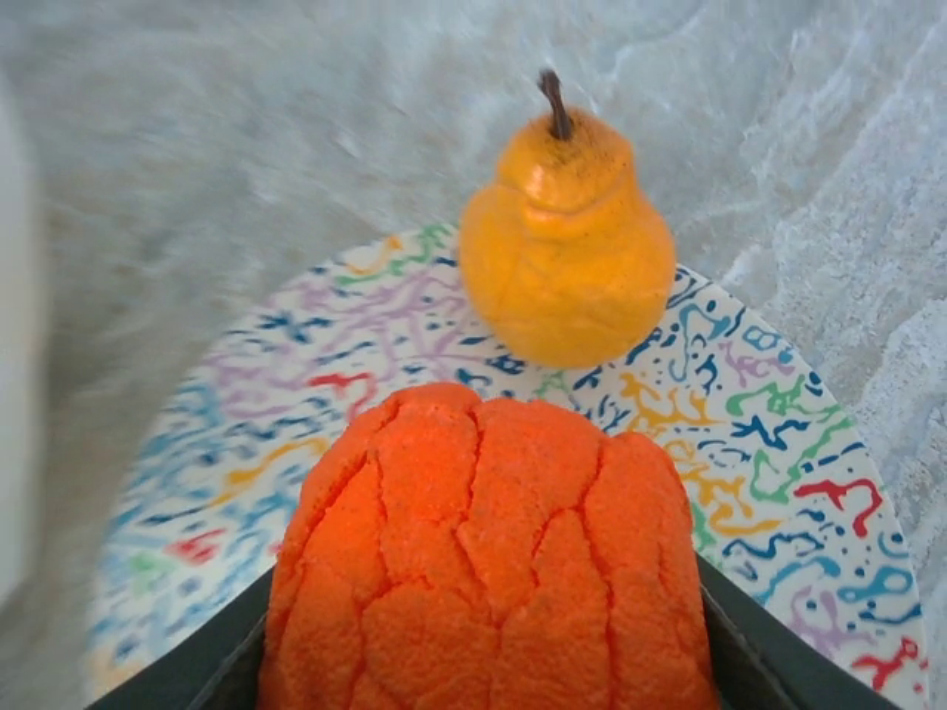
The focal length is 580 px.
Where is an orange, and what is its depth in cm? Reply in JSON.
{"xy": [484, 555], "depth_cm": 6.8}
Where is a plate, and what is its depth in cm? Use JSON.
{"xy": [793, 516], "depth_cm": 19.0}
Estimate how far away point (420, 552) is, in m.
0.068
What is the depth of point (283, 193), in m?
0.244
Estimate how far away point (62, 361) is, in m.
0.219
